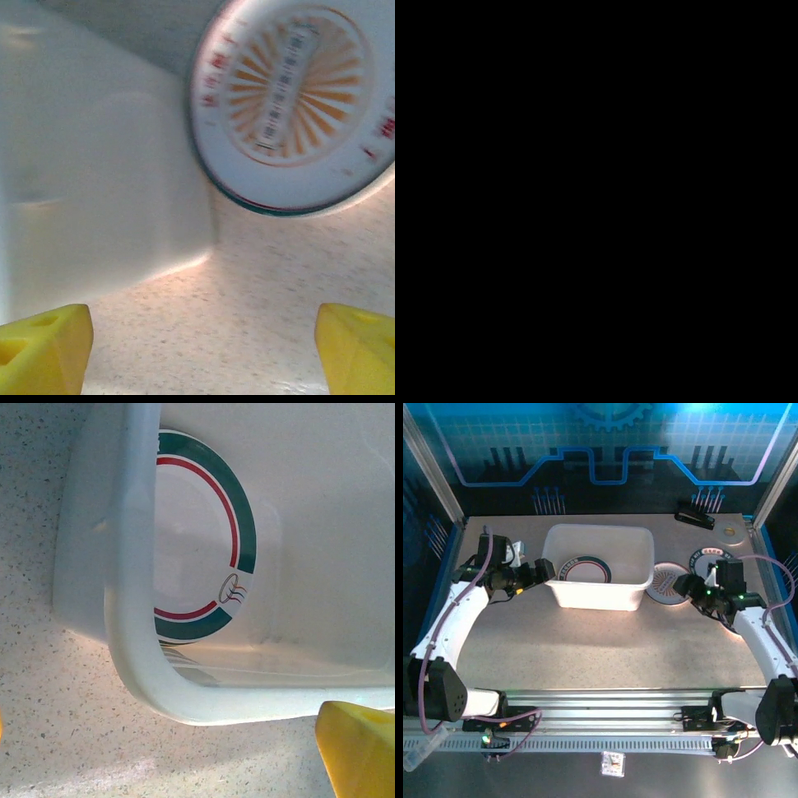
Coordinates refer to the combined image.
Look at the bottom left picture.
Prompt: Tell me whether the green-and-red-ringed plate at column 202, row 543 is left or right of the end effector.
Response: Right.

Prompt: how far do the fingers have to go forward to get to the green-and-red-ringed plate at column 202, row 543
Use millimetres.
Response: Roughly 226 mm.

